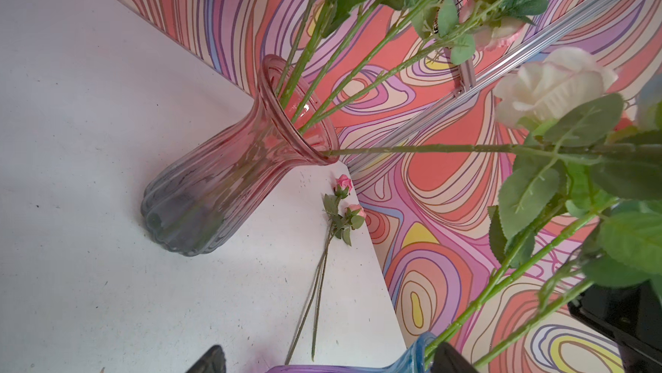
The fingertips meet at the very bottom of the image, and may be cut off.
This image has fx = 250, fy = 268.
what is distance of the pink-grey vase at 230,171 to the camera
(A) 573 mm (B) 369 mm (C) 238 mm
(C)
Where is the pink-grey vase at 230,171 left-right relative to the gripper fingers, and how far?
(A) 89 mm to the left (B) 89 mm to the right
(A)
